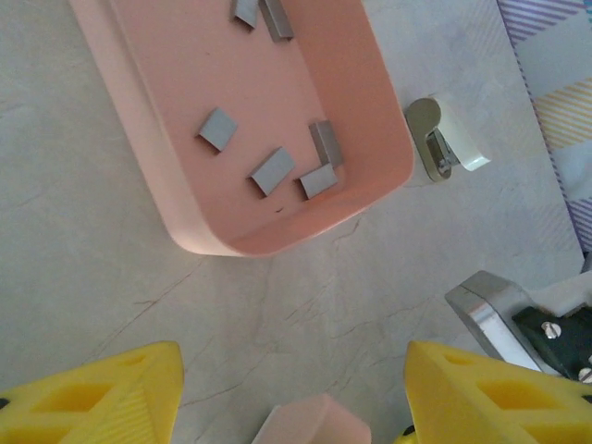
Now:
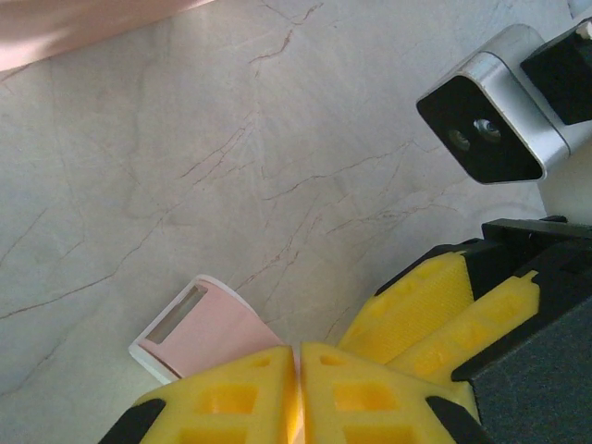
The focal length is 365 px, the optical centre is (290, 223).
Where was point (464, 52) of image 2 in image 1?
[476, 226]
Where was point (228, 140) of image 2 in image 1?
[315, 294]
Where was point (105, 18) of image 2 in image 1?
[261, 217]
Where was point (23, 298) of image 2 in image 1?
[193, 394]
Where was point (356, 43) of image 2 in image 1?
[400, 223]
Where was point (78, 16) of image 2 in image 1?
[249, 216]
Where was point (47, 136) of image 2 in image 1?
[222, 289]
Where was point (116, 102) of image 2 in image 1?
[258, 268]
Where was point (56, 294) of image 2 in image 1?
[210, 394]
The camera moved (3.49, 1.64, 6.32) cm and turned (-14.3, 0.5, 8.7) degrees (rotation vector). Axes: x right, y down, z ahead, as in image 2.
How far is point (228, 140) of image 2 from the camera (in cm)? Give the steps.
Same point in image 1: (315, 294)
Lens distortion: small
Corrected for the turn = (315, 294) rotated by (14.3, -0.5, -8.7) degrees = (315, 198)
Shift in x = 315 - 228 = 87 px
Pixels from centre = 315 - 290 = 25 px
Depth = (focal length * move right - pixels from centre * move ahead) / shift = (365 * 3.49 - 25 * 6.32) / 87 = (1273.85 - 158) / 87 = 1115.85 / 87 = 12.8 cm
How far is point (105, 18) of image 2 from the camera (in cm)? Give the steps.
Same point in image 1: (261, 217)
Lens distortion: small
Corrected for the turn = (261, 217) rotated by (14.3, -0.5, -8.7) degrees = (249, 129)
Shift in x = 249 - 105 = 144 px
Pixels from centre = 249 - 290 = -41 px
Depth = (focal length * move right - pixels from centre * move ahead) / shift = (365 * 3.49 - (-41) * 6.32) / 144 = (1273.85 - (-259.12)) / 144 = 1532.97 / 144 = 10.6 cm
